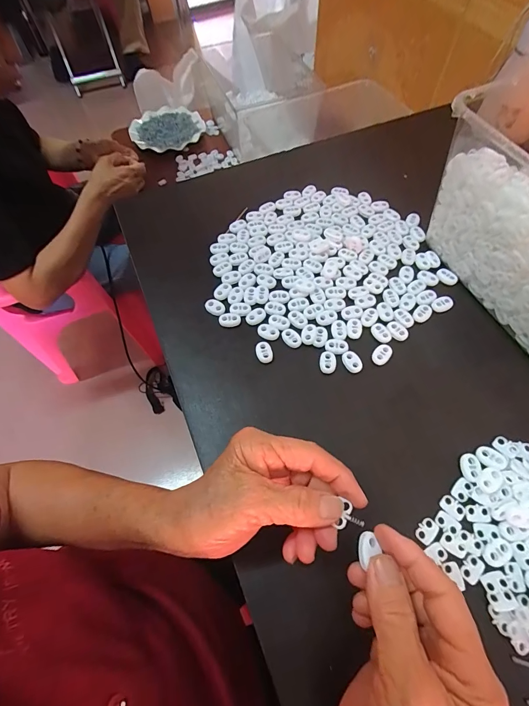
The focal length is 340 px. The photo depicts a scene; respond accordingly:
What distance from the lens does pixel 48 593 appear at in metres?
0.233

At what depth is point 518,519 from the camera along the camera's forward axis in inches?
9.98

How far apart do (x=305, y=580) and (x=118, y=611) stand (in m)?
0.143

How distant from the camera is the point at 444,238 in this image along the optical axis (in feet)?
1.214

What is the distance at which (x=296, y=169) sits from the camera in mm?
529

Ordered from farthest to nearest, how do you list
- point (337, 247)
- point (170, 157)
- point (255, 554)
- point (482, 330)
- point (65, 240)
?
point (170, 157) → point (65, 240) → point (337, 247) → point (482, 330) → point (255, 554)

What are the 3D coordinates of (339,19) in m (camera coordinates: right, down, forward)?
(0.208, -0.928, 0.955)

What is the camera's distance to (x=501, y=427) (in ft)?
0.983

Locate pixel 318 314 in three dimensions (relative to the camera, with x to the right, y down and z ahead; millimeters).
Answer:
(56, -40, 357)

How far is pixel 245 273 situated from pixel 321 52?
3.327 ft

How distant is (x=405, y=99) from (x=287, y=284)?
641 mm

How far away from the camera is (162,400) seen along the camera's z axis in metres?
1.125

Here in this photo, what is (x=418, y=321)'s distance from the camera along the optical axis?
0.351 metres

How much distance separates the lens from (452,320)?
35.1 centimetres

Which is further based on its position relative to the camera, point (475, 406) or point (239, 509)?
point (475, 406)

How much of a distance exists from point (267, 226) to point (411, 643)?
1.287 feet

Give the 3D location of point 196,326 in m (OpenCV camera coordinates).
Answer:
(-0.071, -0.028, 0.356)

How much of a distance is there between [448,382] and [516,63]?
0.409 meters

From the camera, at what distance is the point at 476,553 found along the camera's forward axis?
0.257 meters

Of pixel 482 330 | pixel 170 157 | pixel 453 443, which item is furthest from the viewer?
pixel 170 157

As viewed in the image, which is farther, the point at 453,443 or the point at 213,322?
the point at 213,322

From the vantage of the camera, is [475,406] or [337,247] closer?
[475,406]

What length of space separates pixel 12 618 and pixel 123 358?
3.888ft
